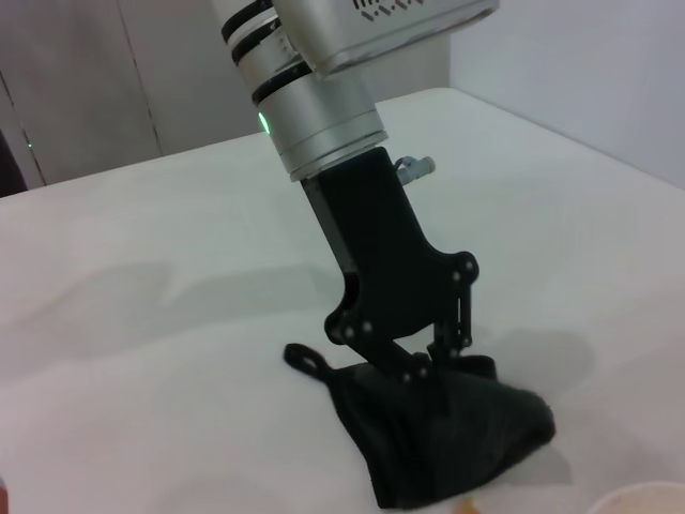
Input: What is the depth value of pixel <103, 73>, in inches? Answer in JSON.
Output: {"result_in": 73.7}
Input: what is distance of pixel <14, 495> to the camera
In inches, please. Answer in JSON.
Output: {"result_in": 14.3}
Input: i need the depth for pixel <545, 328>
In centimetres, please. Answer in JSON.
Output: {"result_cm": 44.4}
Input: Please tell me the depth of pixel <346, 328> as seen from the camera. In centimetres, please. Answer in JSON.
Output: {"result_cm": 30.1}
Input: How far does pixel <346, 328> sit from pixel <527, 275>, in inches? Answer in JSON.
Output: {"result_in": 9.4}
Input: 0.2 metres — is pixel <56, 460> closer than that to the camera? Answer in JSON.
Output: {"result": false}
